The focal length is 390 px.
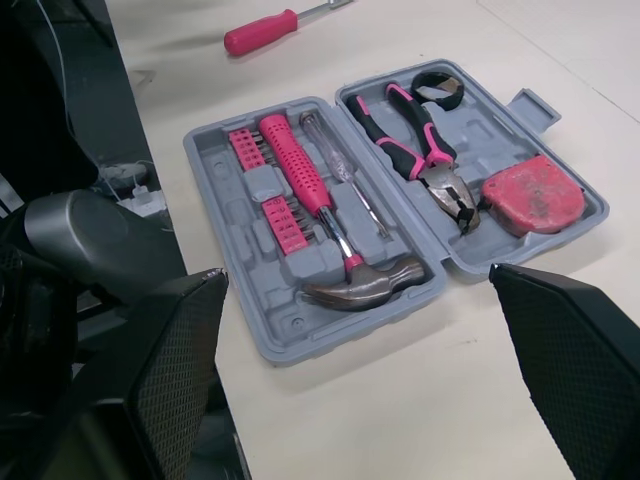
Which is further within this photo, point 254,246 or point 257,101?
point 257,101

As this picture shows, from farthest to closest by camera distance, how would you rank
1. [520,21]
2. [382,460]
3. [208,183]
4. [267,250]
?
1. [520,21]
2. [208,183]
3. [267,250]
4. [382,460]

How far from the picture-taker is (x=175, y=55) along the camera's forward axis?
16.00 inches

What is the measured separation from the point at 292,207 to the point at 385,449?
15.9 centimetres

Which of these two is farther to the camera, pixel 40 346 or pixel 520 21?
pixel 520 21

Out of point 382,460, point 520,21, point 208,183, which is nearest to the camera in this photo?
point 382,460

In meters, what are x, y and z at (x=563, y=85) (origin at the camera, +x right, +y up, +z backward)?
(0.238, 0.152, -0.378)

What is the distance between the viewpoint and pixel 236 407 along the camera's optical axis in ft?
0.686

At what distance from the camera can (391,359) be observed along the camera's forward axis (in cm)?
22.5

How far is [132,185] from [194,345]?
1260 mm

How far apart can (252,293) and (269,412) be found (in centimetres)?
6.7

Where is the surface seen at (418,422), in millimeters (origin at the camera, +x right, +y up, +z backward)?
(52, -96, -206)

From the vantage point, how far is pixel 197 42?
42.1 centimetres

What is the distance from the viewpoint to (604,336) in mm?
62

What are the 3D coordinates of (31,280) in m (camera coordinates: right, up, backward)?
(-0.212, -0.029, -0.285)

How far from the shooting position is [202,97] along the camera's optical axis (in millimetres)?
364

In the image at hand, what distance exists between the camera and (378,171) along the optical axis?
0.934 feet

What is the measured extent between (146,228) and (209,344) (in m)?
0.372

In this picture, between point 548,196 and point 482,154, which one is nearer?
point 548,196

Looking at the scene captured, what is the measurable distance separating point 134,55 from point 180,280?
1.353ft

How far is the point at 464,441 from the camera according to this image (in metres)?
0.201

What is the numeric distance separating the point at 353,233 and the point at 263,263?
0.061 meters

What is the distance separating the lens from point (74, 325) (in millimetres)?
321
